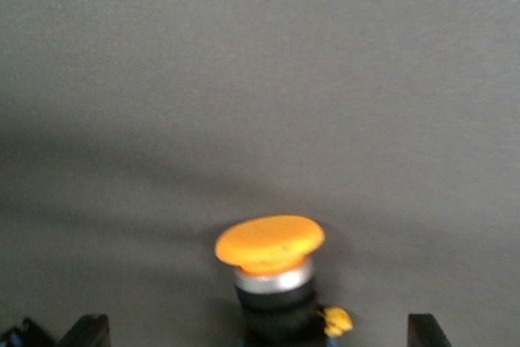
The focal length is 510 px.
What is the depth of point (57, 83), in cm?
20.3
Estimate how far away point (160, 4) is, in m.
0.198
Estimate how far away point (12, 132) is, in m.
0.206
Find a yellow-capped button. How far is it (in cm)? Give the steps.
Location: (265, 246)
Opposite edges: (216, 245), (318, 245)
Apparent size = 318 − 216 = 102 px
Physical size ≈ 3.8 cm
Depth = focal length × physical size ÷ apparent size = 510 × 3.8 ÷ 102 = 19.0 cm
